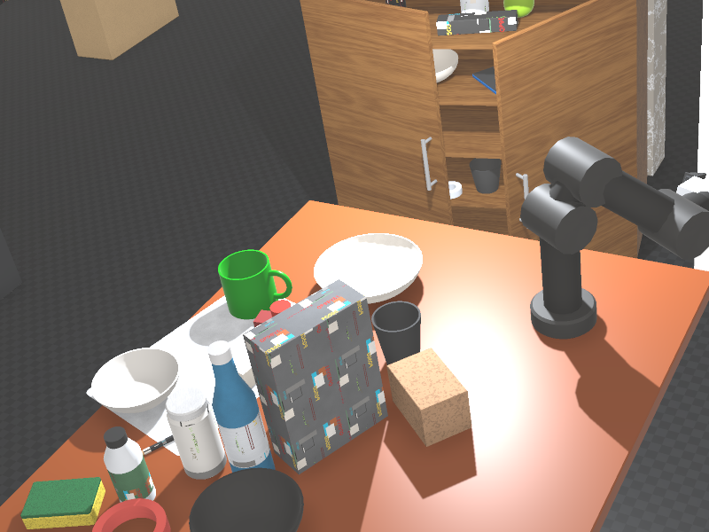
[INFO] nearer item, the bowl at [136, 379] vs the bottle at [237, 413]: The bottle.
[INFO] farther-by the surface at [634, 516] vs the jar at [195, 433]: 0.74 meters.
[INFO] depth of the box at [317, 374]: 1.46 meters.
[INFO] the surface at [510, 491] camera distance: 1.43 meters.
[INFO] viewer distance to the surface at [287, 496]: 1.45 meters.
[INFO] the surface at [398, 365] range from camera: 1.57 meters.
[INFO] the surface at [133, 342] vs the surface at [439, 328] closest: The surface at [439, 328].
